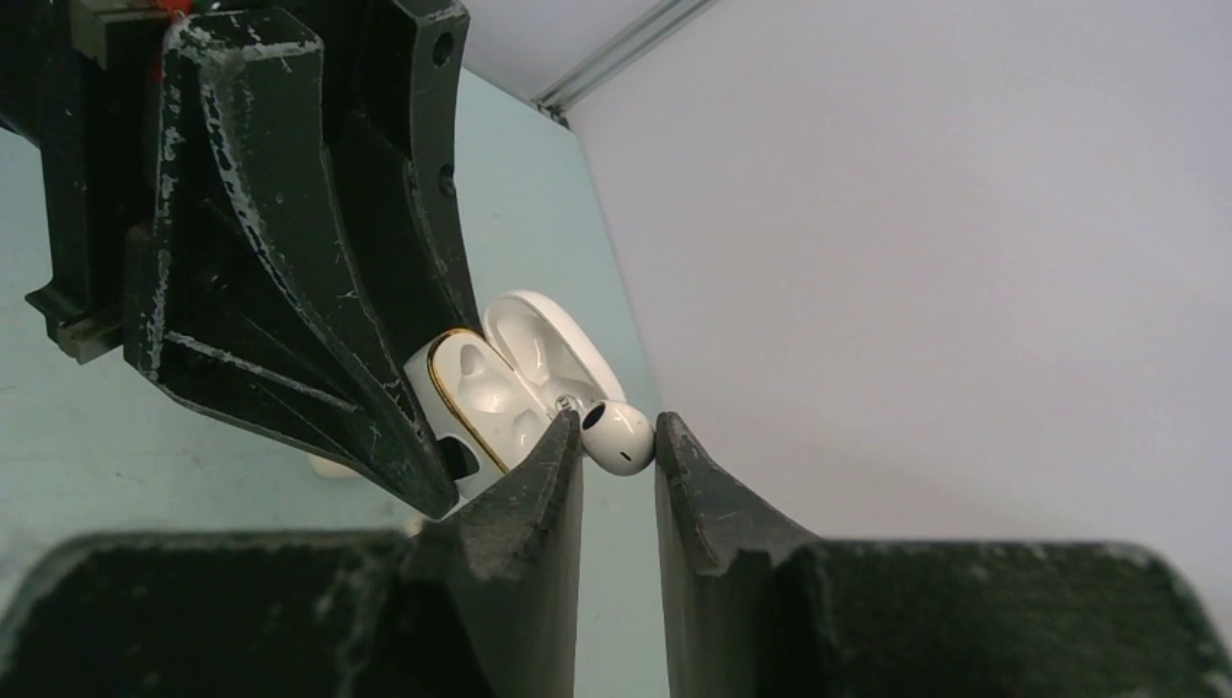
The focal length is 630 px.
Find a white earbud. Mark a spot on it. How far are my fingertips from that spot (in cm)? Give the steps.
Where the fingertips would meet: at (618, 425), depth: about 14.9 cm
White earbud: at (619, 438), depth: about 13.5 cm
Ahead = object depth - fingertip depth = 13.5 - 14.9 = -1.4 cm
Right of the fingertips: about 0.0 cm
Down from the fingertips: about 0.1 cm
Straight-line distance = sqrt(ahead^2 + right^2 + down^2) = sqrt((-1.4)^2 + 0.0^2 + 0.1^2) = 1.4 cm
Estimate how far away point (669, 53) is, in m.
0.861
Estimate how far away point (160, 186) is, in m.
0.112
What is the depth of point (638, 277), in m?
0.861
